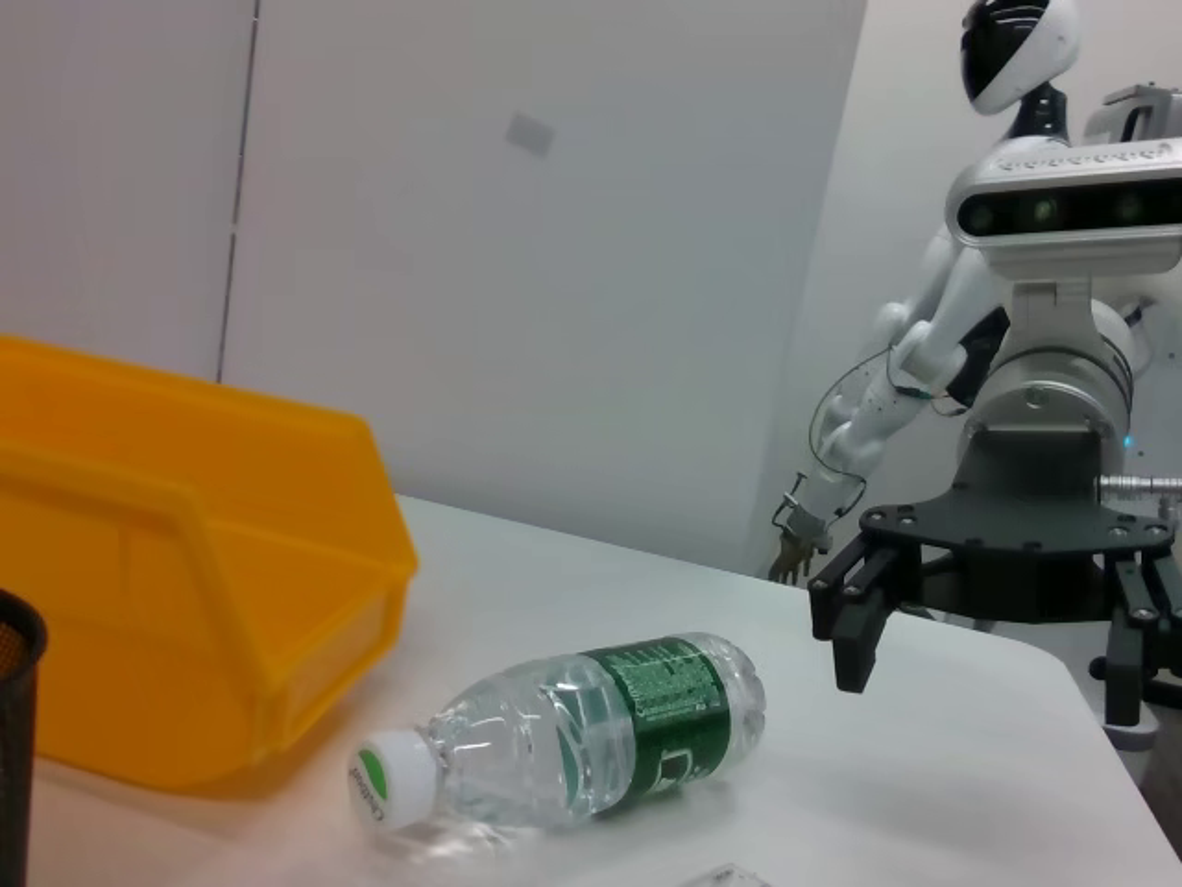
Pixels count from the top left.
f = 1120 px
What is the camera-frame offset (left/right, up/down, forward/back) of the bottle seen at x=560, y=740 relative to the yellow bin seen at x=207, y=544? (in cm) right: 11, down: 7, forward: 4
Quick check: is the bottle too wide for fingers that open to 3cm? Yes
